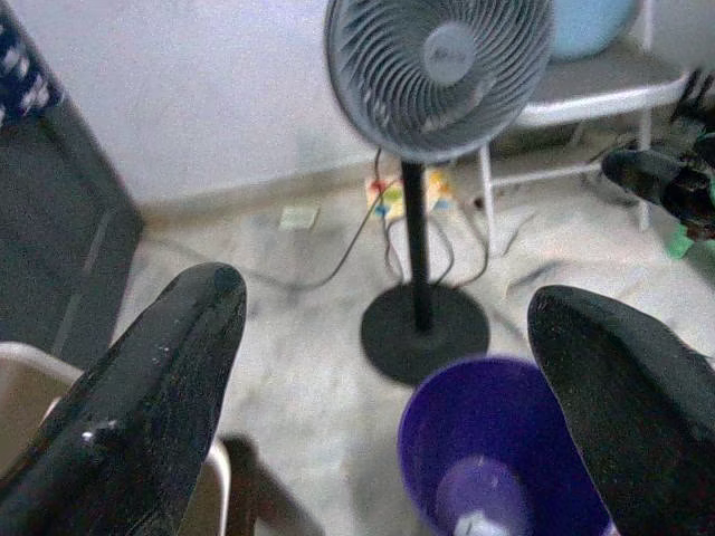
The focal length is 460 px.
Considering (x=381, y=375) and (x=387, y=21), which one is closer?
(x=387, y=21)

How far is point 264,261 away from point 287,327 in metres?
0.228

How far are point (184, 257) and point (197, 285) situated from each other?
1.240m

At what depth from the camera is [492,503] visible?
0.773 metres

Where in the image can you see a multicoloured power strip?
(391, 195)

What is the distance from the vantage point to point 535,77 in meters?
0.531

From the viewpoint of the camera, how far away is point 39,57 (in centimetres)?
104.4

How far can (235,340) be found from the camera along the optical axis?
0.314ft

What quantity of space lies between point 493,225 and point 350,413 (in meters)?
0.561

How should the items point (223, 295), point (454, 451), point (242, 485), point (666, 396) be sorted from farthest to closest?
point (454, 451)
point (242, 485)
point (223, 295)
point (666, 396)

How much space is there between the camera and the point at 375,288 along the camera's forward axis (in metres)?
1.118

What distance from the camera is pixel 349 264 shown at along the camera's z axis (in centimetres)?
117.8

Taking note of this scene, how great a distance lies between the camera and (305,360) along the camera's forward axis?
1005 mm

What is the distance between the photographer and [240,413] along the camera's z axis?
3.078ft

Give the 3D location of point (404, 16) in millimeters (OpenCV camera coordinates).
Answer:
(47, -262, 468)

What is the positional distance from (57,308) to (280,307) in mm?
465

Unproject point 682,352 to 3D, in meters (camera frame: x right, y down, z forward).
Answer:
(0.048, 0.012, 0.067)

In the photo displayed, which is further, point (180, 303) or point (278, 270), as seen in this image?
point (278, 270)
